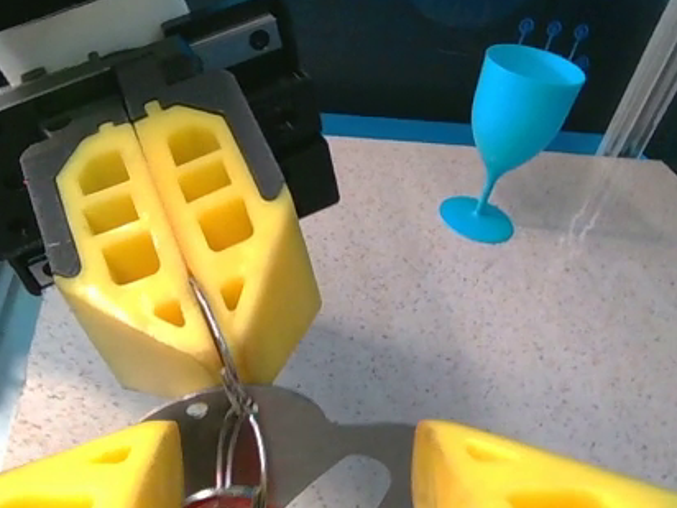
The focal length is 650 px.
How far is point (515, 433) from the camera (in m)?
0.438
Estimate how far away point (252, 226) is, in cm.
13.1
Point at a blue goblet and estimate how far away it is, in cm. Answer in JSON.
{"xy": [528, 86], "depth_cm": 51.6}
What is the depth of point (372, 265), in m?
0.559
